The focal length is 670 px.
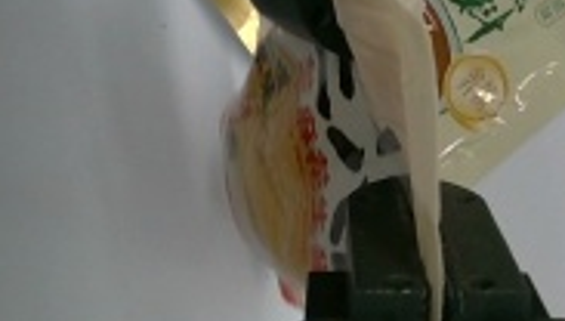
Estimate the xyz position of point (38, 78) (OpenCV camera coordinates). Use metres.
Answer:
(-0.083, -0.028, 0.241)

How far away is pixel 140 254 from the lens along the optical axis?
0.237 metres

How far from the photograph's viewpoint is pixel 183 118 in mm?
245

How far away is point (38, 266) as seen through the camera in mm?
233

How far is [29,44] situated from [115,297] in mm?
92

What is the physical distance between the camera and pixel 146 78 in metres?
0.246

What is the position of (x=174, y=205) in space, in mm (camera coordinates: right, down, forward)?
(-37, 16, 241)

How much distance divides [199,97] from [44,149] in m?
0.055

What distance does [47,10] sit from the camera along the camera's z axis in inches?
9.64

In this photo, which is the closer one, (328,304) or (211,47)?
(328,304)

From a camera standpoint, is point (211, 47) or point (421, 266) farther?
point (211, 47)

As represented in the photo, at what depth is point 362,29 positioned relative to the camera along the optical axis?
0.243 ft

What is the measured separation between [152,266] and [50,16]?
0.094m

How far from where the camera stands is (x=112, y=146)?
241 millimetres

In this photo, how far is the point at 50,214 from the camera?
23.6 centimetres

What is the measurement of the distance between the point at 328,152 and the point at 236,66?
14.6 centimetres

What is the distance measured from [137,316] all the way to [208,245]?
34 mm

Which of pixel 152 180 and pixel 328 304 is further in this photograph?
pixel 152 180

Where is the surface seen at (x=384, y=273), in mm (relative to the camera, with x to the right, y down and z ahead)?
(12, 13, 78)

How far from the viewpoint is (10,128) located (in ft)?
0.781

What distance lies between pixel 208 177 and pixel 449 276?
0.562ft
